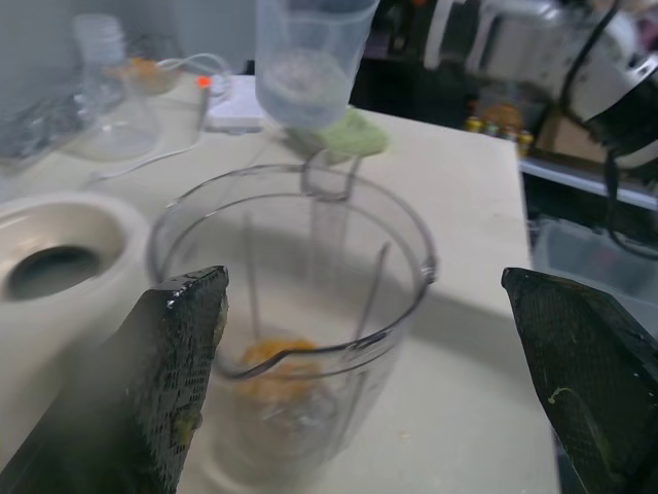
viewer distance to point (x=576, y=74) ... 10.0 inches
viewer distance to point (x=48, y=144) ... 20.3 inches
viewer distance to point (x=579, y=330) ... 2.8 inches
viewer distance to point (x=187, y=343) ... 2.9 inches
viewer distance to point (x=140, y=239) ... 8.4 inches
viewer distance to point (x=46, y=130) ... 20.2 inches
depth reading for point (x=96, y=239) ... 9.2 inches
